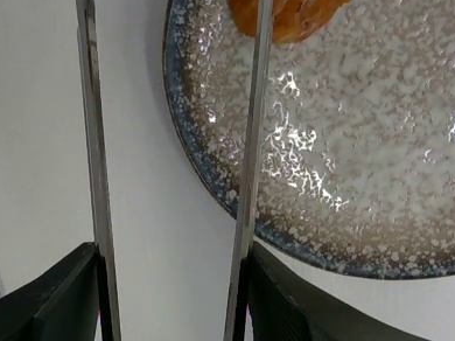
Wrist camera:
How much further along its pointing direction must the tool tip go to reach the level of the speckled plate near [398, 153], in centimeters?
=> 11.8 cm
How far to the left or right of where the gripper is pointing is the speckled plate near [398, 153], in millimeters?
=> Right: 141 mm
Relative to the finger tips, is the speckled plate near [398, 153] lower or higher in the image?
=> Higher
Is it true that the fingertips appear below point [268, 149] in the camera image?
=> Yes
